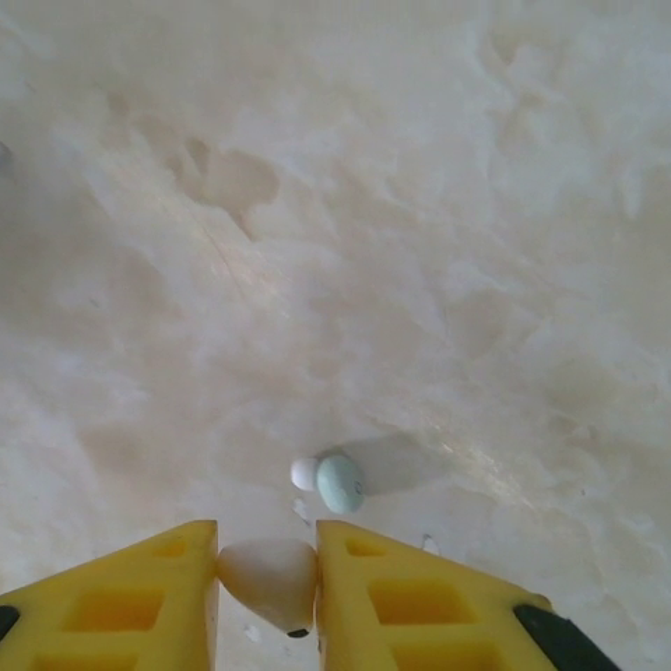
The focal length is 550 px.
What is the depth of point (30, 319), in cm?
22.1
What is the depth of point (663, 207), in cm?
19.2
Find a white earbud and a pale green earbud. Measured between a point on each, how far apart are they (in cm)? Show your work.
White earbud: pixel (270, 578), depth ~ 8.3 cm
Pale green earbud: pixel (340, 482), depth ~ 19.8 cm
Difference in the image plane ~ 3.1 cm
Depth difference = 19.8 - 8.3 = 11.5 cm
Straight-line distance = sqrt(difference in the image plane**2 + depth difference**2) = sqrt(3.1**2 + 11.5**2) = 11.9 cm
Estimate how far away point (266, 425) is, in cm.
21.3
